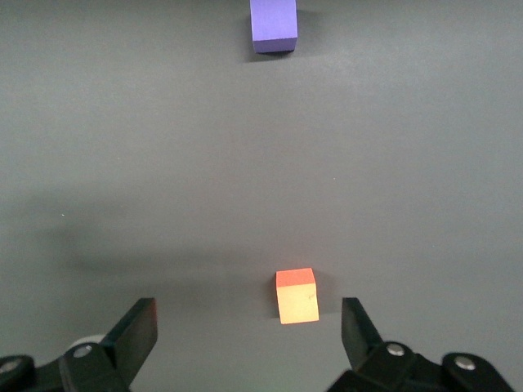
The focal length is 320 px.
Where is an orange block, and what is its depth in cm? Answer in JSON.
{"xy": [295, 283], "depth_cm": 49.5}
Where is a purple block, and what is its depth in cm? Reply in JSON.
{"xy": [273, 16], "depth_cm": 42.1}
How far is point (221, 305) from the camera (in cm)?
55.5
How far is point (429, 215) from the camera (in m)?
0.518
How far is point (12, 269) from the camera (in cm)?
55.8
